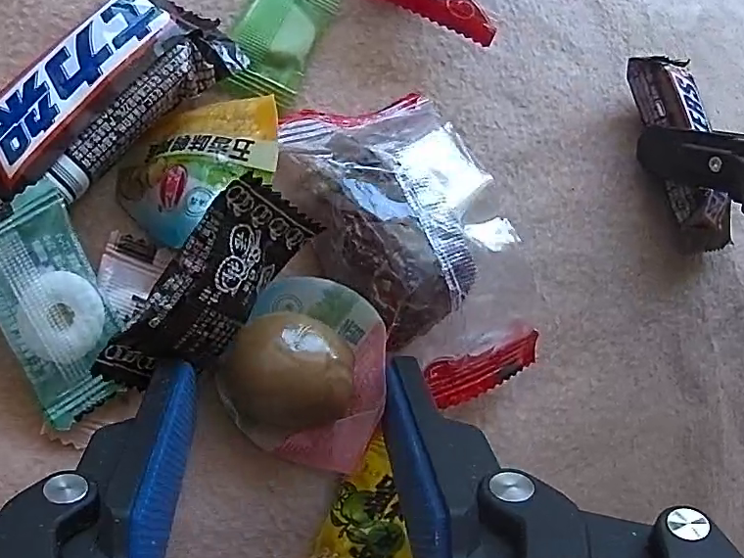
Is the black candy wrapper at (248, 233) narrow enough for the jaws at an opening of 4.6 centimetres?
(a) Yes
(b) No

(a)

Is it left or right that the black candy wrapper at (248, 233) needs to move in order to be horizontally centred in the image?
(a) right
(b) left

(a)

